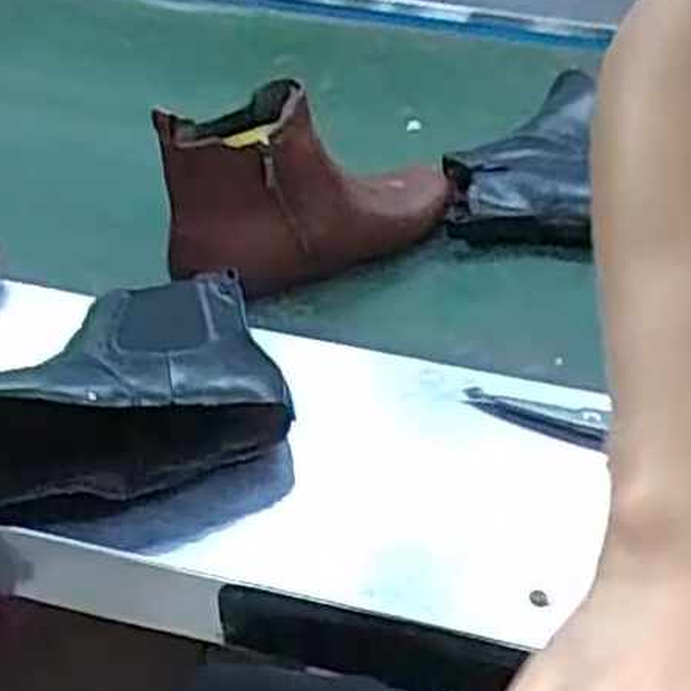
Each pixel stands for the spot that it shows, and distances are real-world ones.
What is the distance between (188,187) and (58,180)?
0.281 metres

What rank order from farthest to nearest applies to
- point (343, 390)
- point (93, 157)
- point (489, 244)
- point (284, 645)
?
point (93, 157) > point (489, 244) > point (343, 390) > point (284, 645)

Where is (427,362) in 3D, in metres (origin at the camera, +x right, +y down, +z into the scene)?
(0.058, 0.013, 0.723)

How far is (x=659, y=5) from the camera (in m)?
0.341

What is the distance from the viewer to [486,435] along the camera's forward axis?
761mm

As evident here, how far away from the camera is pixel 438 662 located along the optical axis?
0.524 m

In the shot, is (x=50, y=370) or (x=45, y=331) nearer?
(x=50, y=370)

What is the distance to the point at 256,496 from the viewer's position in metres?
0.603

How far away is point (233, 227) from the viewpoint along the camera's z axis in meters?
0.791

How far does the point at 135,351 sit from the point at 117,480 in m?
0.079

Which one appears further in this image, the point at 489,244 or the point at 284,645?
the point at 489,244

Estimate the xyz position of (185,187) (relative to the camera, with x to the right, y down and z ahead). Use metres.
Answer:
(-0.113, -0.110, 0.765)

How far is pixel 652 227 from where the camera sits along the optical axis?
0.303 meters

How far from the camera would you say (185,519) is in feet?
1.937

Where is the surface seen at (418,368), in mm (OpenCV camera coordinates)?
(52, 18, 726)

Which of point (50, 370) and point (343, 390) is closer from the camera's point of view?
point (50, 370)

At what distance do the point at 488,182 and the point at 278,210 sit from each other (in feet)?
0.733

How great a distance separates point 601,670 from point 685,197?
0.486 feet

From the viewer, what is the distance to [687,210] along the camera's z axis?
29.9 cm

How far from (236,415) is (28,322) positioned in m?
0.236

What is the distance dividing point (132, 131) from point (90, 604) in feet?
1.989

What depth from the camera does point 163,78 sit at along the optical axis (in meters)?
1.277

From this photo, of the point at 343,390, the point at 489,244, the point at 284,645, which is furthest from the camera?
the point at 489,244
